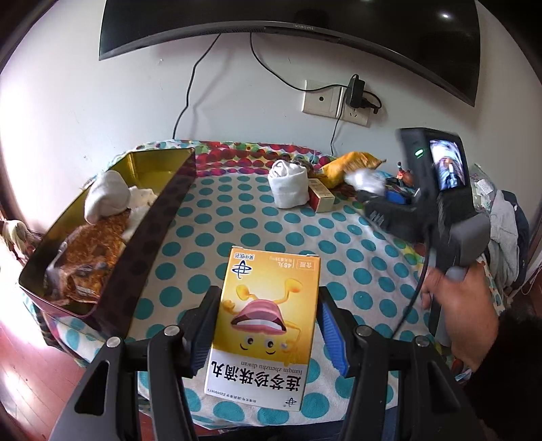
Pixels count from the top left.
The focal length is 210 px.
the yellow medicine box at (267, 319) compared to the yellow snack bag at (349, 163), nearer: The yellow medicine box
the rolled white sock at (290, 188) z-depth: 29.7 centimeters
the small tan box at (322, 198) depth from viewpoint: 30.3 centimeters
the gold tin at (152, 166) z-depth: 36.3 centimeters
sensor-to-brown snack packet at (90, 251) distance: 14.8 centimeters
